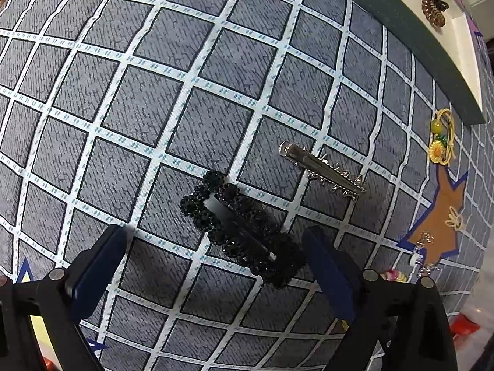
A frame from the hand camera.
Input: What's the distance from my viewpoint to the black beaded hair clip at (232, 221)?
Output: 10 centimetres
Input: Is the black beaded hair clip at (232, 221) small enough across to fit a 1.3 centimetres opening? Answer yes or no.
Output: No
